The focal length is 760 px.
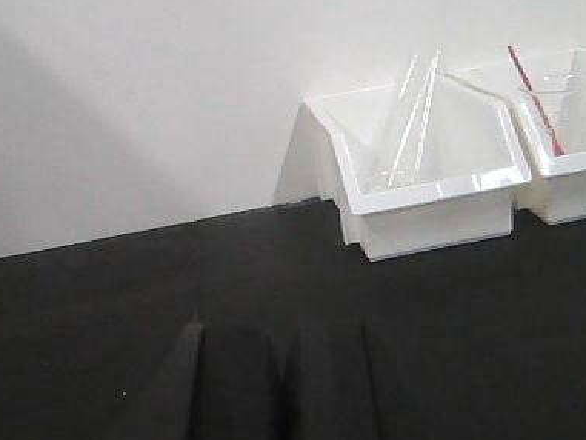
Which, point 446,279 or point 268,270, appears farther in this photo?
point 268,270

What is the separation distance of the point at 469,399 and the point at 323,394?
38.1 cm

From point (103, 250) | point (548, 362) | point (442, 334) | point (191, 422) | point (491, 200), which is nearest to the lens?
point (191, 422)

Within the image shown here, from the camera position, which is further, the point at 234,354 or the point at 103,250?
the point at 103,250

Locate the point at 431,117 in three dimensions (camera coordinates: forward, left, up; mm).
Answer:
(803, -146, 108)

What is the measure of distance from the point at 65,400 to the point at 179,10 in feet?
1.38

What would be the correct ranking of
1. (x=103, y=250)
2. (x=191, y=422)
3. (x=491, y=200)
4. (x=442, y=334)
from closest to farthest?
(x=191, y=422)
(x=442, y=334)
(x=491, y=200)
(x=103, y=250)

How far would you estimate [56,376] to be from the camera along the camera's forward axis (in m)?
0.56

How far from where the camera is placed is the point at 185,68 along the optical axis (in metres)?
0.79

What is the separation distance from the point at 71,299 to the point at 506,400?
0.40 meters

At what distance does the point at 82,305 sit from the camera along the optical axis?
2.195 feet

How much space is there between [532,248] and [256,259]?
243 millimetres

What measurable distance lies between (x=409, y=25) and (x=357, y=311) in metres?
0.37

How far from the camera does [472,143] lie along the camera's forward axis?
0.70 meters

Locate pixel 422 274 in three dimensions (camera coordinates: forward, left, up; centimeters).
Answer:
(62.1, -10.5, -4.4)

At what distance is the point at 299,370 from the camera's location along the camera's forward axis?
102mm

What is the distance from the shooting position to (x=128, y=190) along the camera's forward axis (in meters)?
0.82

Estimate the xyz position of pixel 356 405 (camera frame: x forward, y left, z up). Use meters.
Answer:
(0.095, -0.008, -0.023)

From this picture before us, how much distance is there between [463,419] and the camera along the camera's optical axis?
1.437 feet

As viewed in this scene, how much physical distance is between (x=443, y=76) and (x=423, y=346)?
389 millimetres

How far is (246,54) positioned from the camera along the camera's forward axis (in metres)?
0.79

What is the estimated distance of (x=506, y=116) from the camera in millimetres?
653

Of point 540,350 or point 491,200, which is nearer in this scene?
point 540,350
